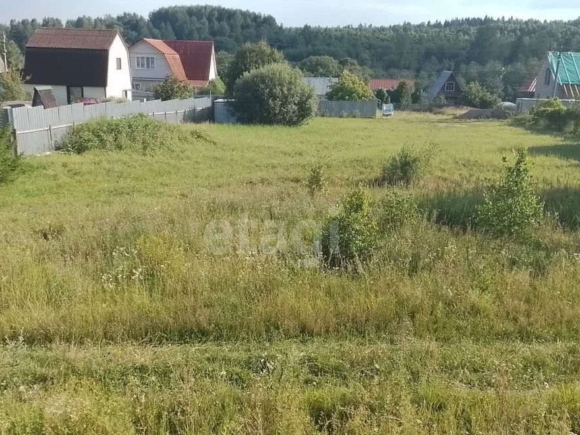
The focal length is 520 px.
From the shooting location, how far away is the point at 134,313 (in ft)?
15.7

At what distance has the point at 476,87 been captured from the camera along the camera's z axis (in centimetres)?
5213

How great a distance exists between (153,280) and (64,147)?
43.7 feet

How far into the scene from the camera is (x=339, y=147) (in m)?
21.2

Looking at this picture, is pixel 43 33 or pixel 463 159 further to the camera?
pixel 43 33

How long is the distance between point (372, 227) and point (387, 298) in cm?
135

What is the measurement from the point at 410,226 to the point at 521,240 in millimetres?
1430

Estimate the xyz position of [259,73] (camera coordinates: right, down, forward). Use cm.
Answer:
(-170, -792, 2863)

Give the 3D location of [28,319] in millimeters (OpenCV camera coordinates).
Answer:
(-2348, 919, 4594)

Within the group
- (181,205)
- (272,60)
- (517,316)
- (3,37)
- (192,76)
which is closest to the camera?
(517,316)

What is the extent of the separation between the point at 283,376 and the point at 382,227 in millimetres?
3959

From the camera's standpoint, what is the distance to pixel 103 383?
3769mm

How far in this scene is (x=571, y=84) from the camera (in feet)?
155

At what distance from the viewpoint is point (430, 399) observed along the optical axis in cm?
357

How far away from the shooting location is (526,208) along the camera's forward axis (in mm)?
6971

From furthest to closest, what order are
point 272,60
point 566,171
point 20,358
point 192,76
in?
point 192,76 → point 272,60 → point 566,171 → point 20,358

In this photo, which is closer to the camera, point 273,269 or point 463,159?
point 273,269

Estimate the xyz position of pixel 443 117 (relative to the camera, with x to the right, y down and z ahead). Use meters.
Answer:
(12.00, -7.80, 41.16)

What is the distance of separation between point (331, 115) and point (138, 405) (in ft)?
122

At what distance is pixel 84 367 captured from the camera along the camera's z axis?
3915 mm

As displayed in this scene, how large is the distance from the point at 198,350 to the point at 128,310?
3.08 feet

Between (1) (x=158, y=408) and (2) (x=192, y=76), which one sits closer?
(1) (x=158, y=408)

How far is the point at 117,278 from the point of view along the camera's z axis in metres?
5.60
